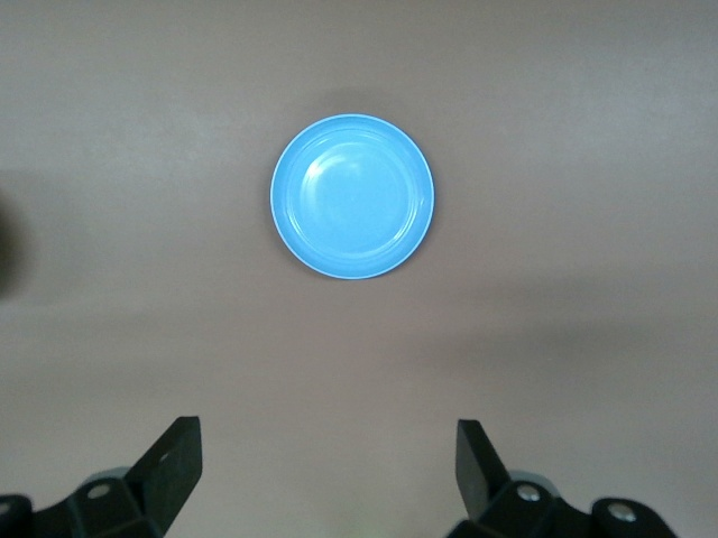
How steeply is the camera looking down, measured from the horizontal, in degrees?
81
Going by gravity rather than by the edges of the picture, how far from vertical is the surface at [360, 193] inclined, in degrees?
89
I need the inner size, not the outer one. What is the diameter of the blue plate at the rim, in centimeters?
18.2
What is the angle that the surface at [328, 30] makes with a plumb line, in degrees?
90
